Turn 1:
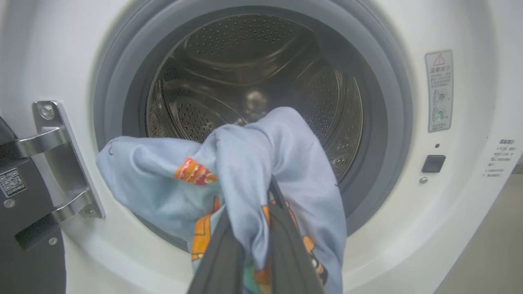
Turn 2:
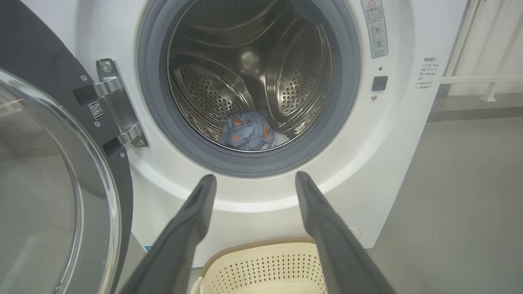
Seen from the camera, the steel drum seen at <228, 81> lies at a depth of 23.5 in.
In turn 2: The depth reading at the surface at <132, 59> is 10.5 in.
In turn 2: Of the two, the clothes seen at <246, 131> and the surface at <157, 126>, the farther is the clothes seen at <246, 131>.
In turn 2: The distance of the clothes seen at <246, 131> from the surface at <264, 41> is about 10.0 in.
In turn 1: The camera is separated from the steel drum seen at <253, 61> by 17.3 in.
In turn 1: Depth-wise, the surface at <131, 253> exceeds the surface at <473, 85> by 2.7 in.
